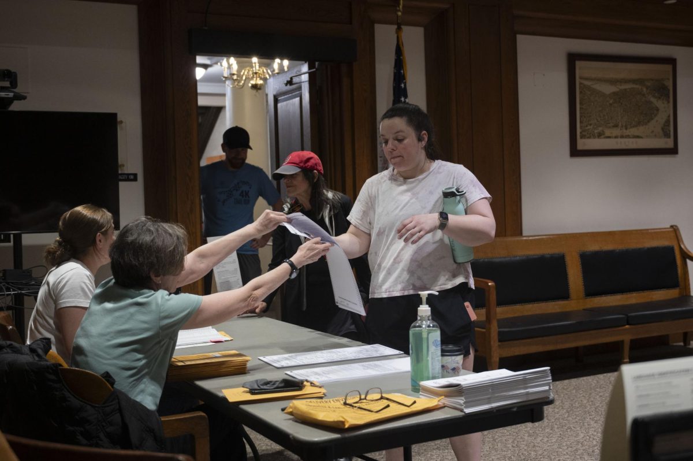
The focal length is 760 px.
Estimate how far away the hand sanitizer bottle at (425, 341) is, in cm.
209.0
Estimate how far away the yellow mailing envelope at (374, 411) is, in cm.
184.4
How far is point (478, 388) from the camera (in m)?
1.958
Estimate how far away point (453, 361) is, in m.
2.152
